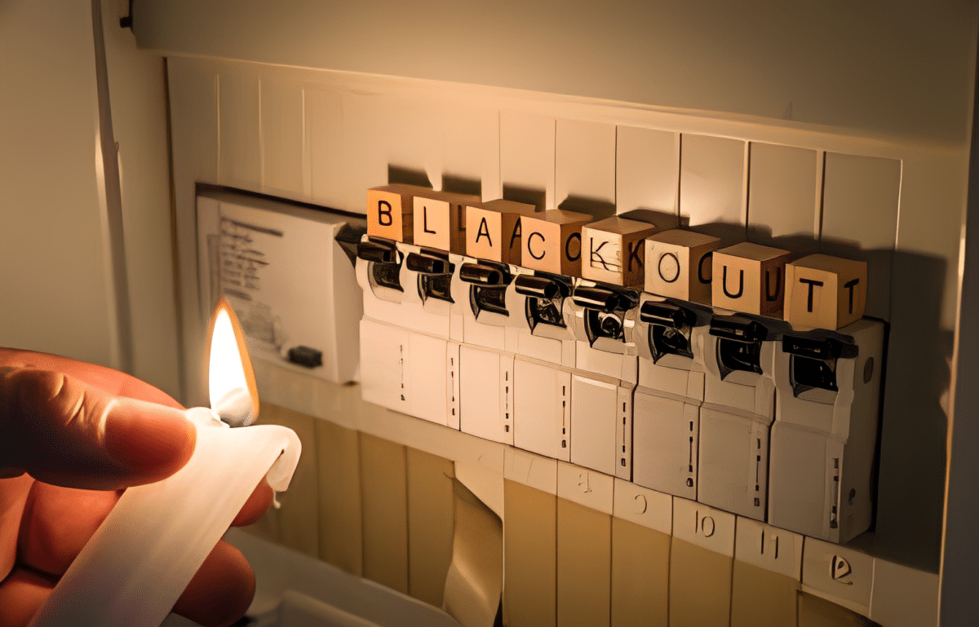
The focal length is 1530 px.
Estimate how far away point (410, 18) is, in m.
0.405
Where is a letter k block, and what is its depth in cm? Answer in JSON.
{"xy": [615, 250], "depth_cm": 36.7}
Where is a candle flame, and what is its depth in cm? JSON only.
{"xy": [230, 370], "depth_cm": 33.9}
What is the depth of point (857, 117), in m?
0.335
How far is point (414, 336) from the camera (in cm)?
42.4
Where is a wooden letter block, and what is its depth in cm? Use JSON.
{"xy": [824, 292], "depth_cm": 33.8}
